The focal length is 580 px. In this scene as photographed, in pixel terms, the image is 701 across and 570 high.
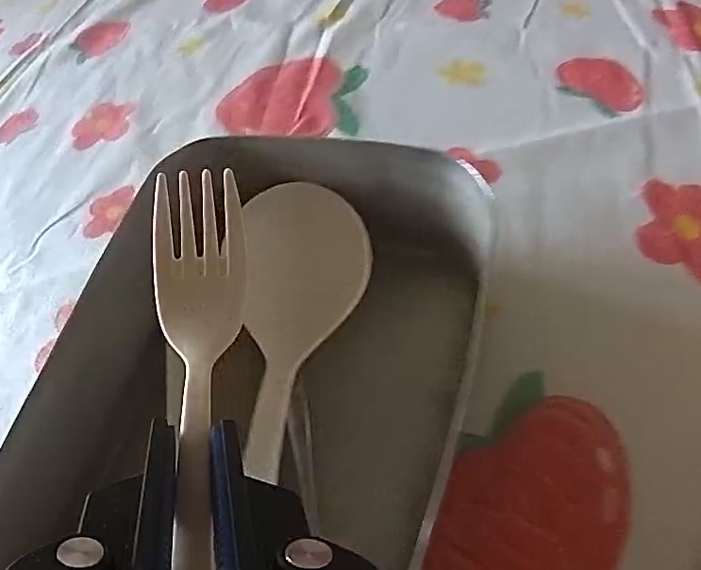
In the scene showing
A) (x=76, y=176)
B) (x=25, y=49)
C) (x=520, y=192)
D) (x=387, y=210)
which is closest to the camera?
(x=387, y=210)

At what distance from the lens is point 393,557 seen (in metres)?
0.17

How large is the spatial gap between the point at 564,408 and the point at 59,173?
11.15 inches

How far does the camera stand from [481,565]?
16.4 centimetres

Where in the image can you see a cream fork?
(195, 262)

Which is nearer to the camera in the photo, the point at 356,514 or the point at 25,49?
the point at 356,514

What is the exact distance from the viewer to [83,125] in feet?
1.05

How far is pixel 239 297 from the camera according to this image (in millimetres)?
146

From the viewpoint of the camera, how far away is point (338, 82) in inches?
11.98

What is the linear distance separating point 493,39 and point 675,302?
0.607 feet

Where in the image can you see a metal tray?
(475, 262)

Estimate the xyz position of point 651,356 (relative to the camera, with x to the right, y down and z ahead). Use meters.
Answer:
(0.115, 0.025, 0.196)

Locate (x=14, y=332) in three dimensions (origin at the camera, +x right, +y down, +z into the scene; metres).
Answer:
(-0.153, 0.022, 0.235)

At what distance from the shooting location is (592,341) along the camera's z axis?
0.666 feet

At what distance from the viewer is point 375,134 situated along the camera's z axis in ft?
0.91

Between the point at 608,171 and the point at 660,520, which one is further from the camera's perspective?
the point at 608,171

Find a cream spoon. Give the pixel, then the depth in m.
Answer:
[306,253], 0.208 m

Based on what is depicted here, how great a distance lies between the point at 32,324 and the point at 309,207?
0.458 ft

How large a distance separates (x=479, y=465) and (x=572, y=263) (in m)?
0.09

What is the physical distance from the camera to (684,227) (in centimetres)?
22.5
